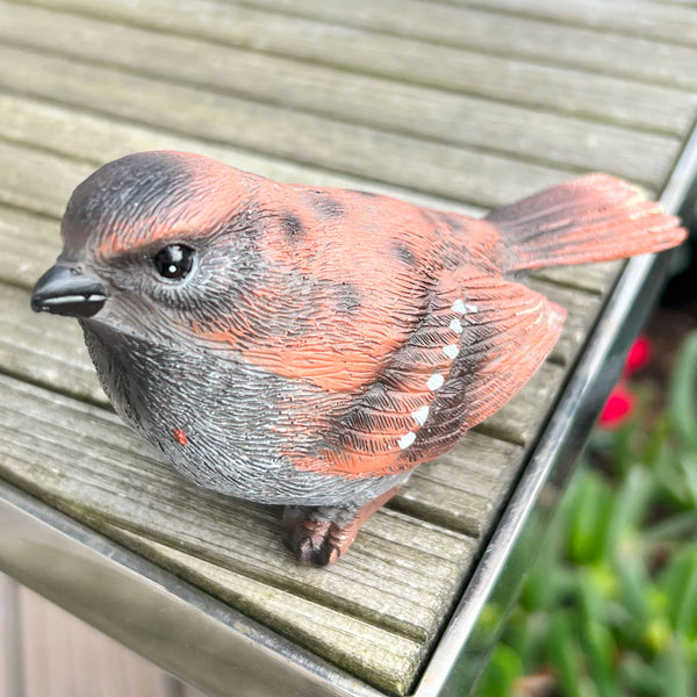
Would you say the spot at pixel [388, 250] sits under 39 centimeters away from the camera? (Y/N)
Y
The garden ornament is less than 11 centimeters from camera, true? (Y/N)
N
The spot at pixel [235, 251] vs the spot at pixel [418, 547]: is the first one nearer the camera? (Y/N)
Y
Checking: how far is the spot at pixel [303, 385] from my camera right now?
25.2 centimeters
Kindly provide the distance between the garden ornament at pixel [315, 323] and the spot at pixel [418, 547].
7.7 centimeters
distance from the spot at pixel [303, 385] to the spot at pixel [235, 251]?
3.2 centimeters
